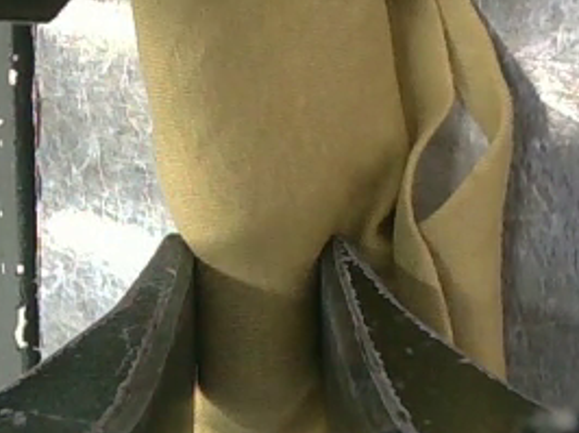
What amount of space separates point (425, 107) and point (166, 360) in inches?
2.59

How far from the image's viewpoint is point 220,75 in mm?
122

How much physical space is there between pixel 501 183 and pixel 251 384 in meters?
0.050

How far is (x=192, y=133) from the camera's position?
126mm

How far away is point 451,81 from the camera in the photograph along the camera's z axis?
0.137m

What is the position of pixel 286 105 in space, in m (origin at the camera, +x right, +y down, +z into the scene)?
(0.000, -0.016, 0.124)

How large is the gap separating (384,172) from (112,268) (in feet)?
0.316

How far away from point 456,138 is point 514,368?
4.1 centimetres

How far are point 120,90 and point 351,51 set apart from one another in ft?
0.265

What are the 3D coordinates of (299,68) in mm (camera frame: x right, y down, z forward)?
(1, -22, 124)

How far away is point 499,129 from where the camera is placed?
13.3 centimetres

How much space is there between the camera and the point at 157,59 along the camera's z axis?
0.126 metres

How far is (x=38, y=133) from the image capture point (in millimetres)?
216

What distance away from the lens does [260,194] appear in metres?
0.125

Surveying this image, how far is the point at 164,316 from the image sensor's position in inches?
4.22

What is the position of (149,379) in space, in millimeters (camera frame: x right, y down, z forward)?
(-14, 16, 88)

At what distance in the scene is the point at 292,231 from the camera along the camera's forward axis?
0.420ft
